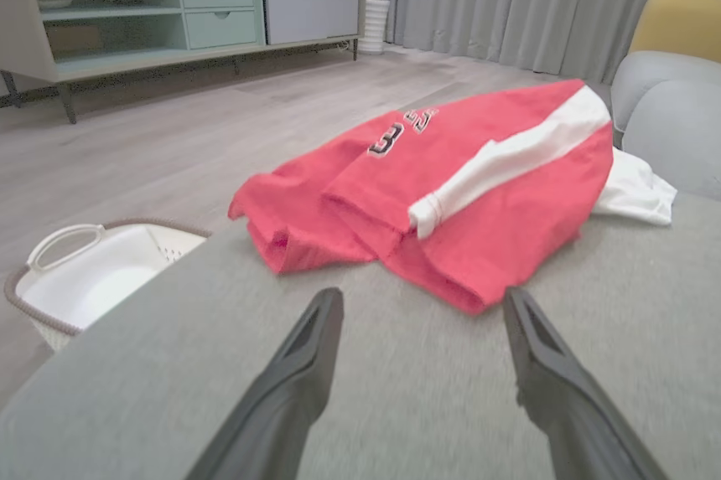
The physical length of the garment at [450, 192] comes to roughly 240 millimeters.
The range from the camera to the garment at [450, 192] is 236 millimeters.
